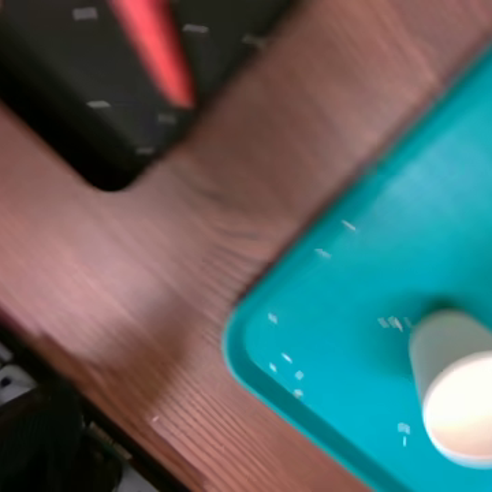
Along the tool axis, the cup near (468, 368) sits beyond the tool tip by 5.1in.
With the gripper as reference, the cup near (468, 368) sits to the right.
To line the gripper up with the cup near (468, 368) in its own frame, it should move 4.1in right and 4.1in down.
